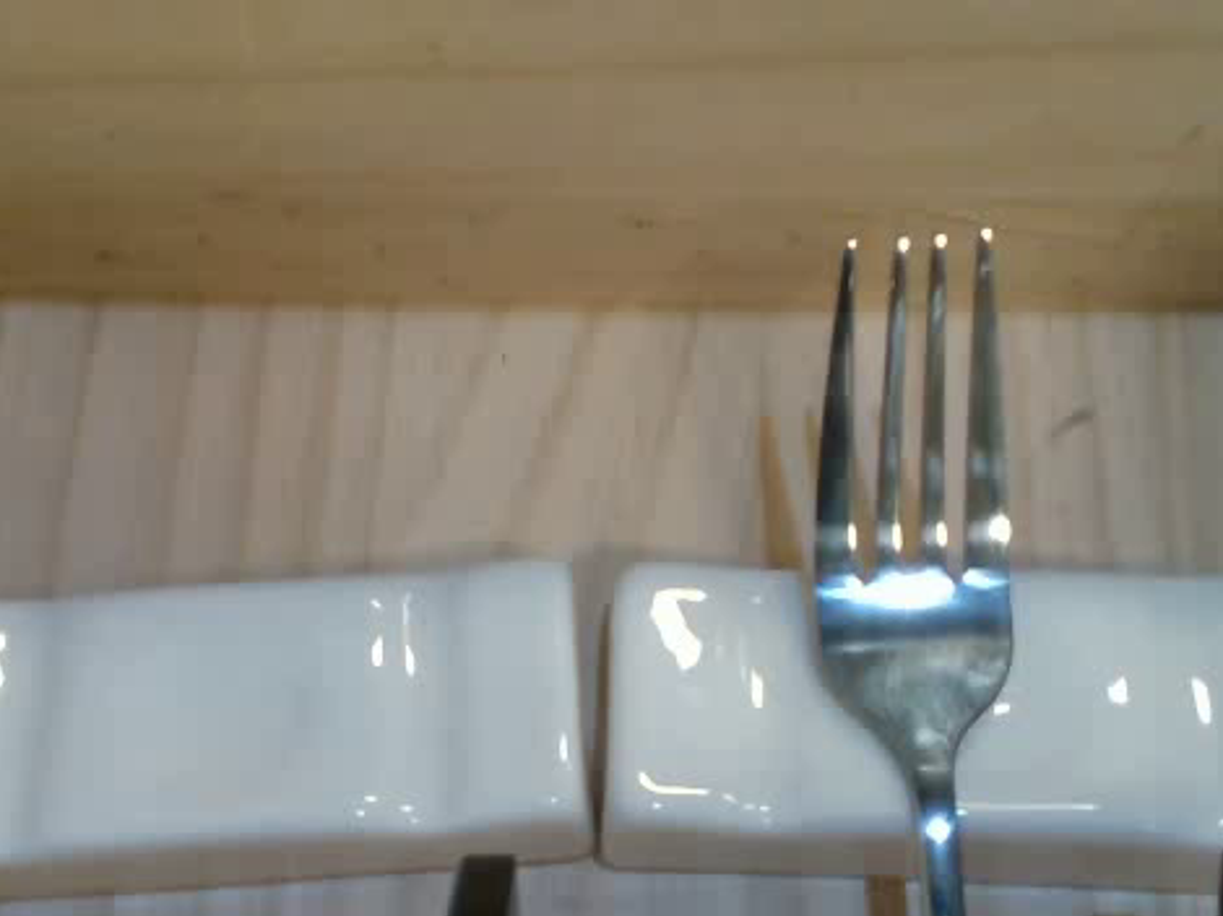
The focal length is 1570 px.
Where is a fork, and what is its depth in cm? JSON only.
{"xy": [919, 628], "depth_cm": 21.7}
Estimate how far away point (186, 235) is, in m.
0.248
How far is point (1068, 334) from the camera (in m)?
0.256
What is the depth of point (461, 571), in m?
0.234
